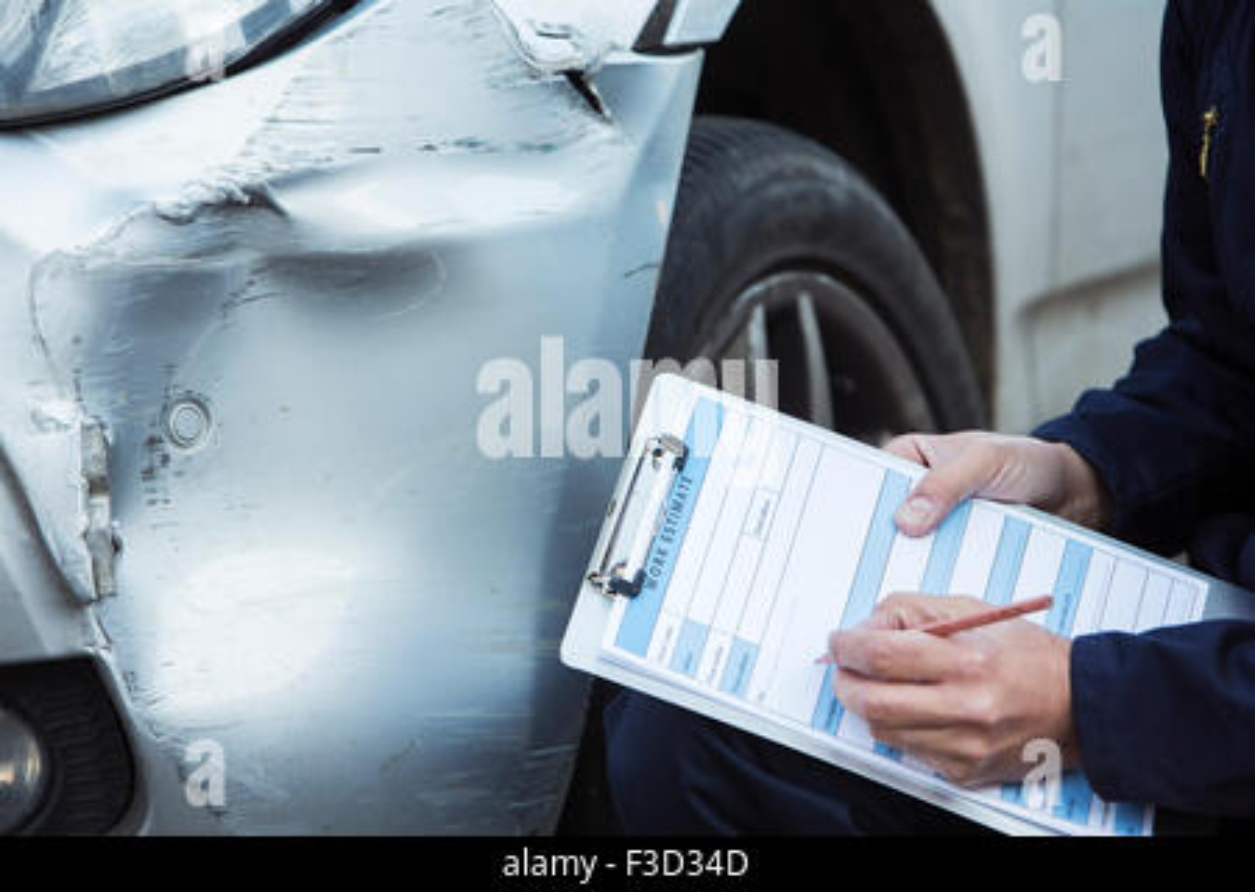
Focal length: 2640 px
How long is the metal clipboard clip located at (640, 517) physically? 0.09 m.
Longest side of the printed form on clipboard located at (821, 567) — how long? 0.32 m.
What's the distance between the pencil located at (977, 620) and the printed form on clipboard located at (821, 567)? 0.10 m.
